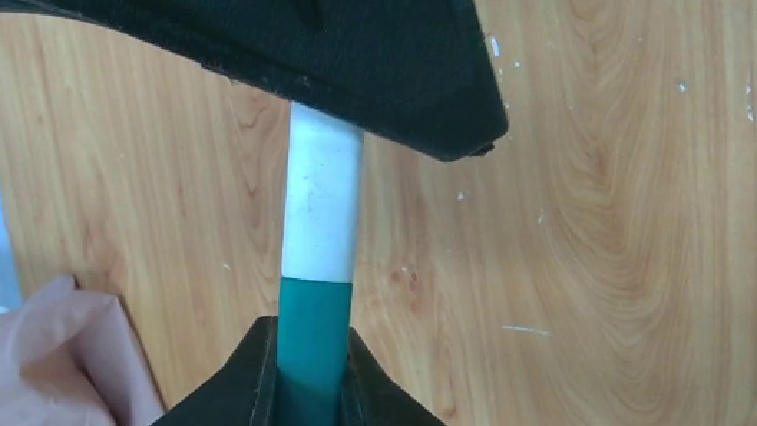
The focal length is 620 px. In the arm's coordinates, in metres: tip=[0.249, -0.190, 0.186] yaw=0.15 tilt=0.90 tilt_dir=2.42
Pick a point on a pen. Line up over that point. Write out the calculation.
Pen: at (324, 200)
Going straight down, the gripper lands at: (554, 233)
Gap right in the picture ~ 0.026 m (measured parallel to the ground, though from here the point appears left of the landing spot)
Gap up in the picture ~ 0.038 m
Picture right, in the arm's axes = (cos(yaw), sin(yaw)) = (cos(0.15), sin(0.15)) = (0.989, 0.149)
Picture up, in the arm's axes = (-sin(yaw), cos(yaw)) = (-0.149, 0.989)
Move = gap right * picture right + gap up * picture up = 0.026 * (0.989, 0.149) + 0.038 * (-0.149, 0.989) = (0.020, 0.041) m
Goal = tip + move = (0.249, -0.190) + (0.020, 0.041) = (0.269, -0.149) m
Distance to move = sqrt(0.020**2 + 0.041**2) = 0.046 m
Lined up to begin with (within 0.02 m)? 0.046 >= 0.02, so no
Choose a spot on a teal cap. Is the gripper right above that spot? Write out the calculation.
Teal cap: at (313, 357)
Going straight down, the gripper lands at: (554, 233)
Gap right in the picture ~ 0.027 m (measured parallel to the ground, though from here the point appears left of the landing spot)
Gap up in the picture ~ 0.010 m (measured parallel to the ground, though from here the point appears below the landing spot)
Picture right, in the arm's axes = (cos(yaw), sin(yaw)) = (cos(0.15), sin(0.15)) = (0.989, 0.149)
Picture up, in the arm's axes = (-sin(yaw), cos(yaw)) = (-0.149, 0.989)
Move = gap right * picture right + gap up * picture up = 0.027 * (0.989, 0.149) + 0.010 * (-0.149, 0.989) = (0.025, 0.014) m
Goal = tip + move = (0.249, -0.190) + (0.025, 0.014) = (0.274, -0.176) m
Distance to move = sqrt(0.025**2 + 0.014**2) = 0.029 m
Lined up (within 0.02 m)? 0.029 >= 0.02, so no
